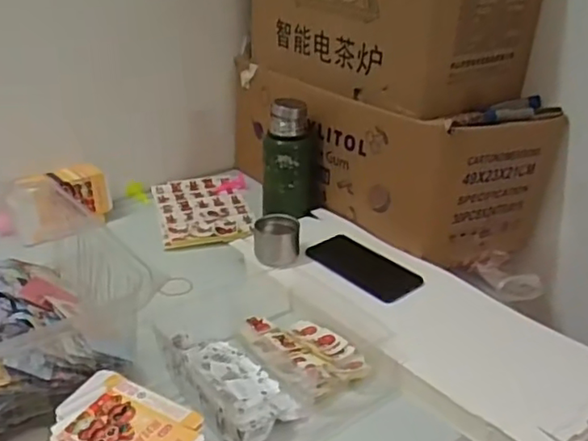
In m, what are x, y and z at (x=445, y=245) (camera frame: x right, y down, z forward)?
(0.215, 0.035, 0.876)

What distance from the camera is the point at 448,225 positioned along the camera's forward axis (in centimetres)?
86.5

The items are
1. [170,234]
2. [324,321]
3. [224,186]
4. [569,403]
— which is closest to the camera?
[569,403]

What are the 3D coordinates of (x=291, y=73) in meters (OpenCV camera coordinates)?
(-0.004, -0.246, 1.016)

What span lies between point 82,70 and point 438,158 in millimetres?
751

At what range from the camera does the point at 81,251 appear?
2.434 ft

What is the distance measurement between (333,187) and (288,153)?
100mm

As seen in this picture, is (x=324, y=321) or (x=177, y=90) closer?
(x=324, y=321)

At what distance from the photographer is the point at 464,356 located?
66.7cm

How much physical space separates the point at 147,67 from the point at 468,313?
815 millimetres

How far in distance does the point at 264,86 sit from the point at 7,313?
1.946 ft

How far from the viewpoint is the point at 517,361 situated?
67.2cm

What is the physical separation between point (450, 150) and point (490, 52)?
18.5 cm

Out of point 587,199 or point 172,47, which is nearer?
point 587,199

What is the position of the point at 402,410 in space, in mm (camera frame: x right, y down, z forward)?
(113, 198, 637)

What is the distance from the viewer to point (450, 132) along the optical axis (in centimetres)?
79.1

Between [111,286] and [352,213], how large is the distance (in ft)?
1.337

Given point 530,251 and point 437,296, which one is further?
point 530,251

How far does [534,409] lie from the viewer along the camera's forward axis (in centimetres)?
60.1

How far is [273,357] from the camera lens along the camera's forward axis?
701 millimetres

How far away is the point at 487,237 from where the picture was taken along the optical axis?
0.935 metres

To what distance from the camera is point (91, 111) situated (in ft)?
3.920

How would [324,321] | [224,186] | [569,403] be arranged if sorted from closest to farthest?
[569,403] → [324,321] → [224,186]
